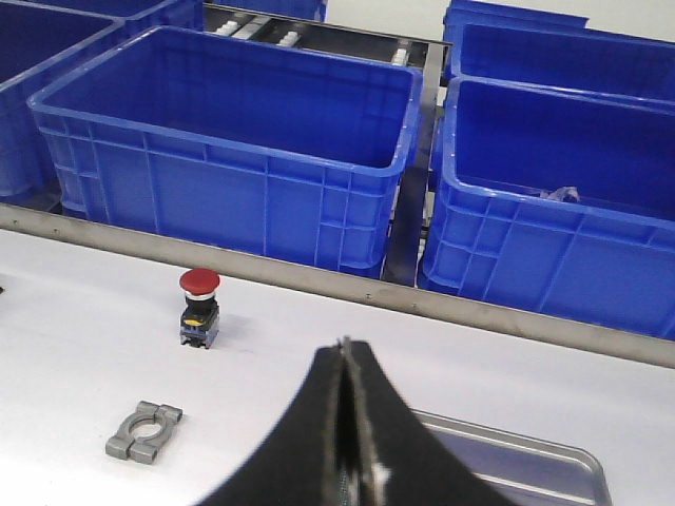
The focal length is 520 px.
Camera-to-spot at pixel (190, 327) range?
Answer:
51.7 centimetres.
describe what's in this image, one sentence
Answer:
A dark gripper points down over a white work surface holding a red-topped part, a grey ring-shaped piece and a shallow grey tray, with a row of blue plastic bins behind.
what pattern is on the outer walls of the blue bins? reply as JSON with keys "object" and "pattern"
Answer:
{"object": "blue bins", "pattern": "raised vertical ribs"}
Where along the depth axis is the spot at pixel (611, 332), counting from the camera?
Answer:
58.3 centimetres.
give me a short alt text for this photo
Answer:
Robot gripper above a white table with small parts and blue bins behind.
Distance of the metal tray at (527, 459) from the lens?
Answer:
45.7 centimetres.
